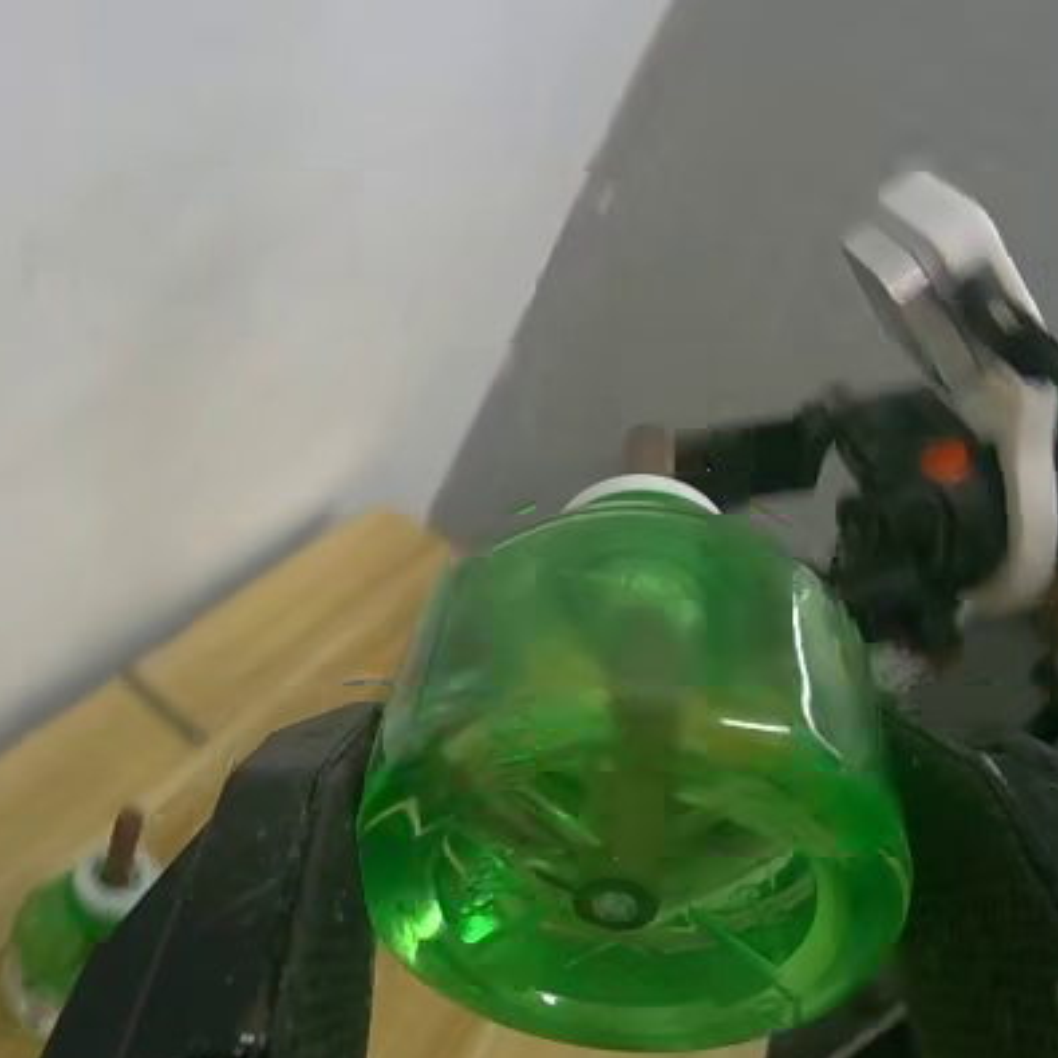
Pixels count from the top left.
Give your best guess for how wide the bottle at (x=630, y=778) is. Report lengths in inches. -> around 1.7in
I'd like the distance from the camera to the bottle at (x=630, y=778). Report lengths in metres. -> around 0.080m
